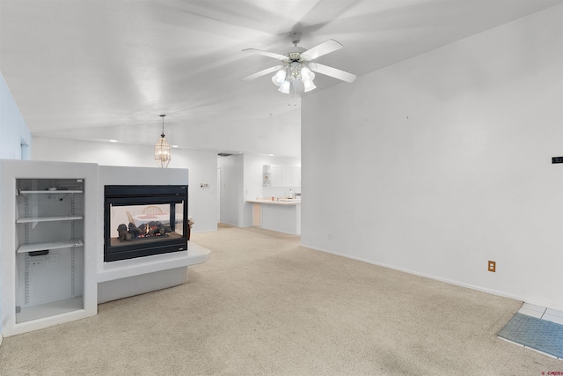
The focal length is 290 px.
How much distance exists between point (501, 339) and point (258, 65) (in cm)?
389

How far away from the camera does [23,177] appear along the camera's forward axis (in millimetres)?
2447

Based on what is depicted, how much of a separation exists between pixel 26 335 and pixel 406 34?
15.8 ft

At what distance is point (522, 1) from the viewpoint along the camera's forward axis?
9.25 ft

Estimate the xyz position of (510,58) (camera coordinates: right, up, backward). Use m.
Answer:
(2.58, 1.45, -3.21)

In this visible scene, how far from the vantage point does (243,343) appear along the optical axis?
7.43 ft

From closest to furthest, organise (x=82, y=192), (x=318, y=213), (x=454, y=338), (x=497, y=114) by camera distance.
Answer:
(x=454, y=338)
(x=82, y=192)
(x=497, y=114)
(x=318, y=213)

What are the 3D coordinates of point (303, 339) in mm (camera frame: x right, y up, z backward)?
(176, -1234, -2330)

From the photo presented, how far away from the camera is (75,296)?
2.97m

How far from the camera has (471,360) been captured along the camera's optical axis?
206 cm

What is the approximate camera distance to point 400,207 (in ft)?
14.0

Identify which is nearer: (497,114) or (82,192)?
(82,192)

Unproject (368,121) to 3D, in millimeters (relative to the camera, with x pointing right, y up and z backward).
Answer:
(1424, 1099, -4695)

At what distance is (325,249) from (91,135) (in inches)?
215

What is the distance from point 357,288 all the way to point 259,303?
1261mm

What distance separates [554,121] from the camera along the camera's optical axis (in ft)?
9.66

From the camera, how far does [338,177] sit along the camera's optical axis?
17.0ft

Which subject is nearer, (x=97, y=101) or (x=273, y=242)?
(x=97, y=101)

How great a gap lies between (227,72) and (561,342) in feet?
14.5

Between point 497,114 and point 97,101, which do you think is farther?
point 97,101

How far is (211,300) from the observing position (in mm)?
3107

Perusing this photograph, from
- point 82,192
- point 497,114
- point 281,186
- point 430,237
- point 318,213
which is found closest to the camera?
point 82,192

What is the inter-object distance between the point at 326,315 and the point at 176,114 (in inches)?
201
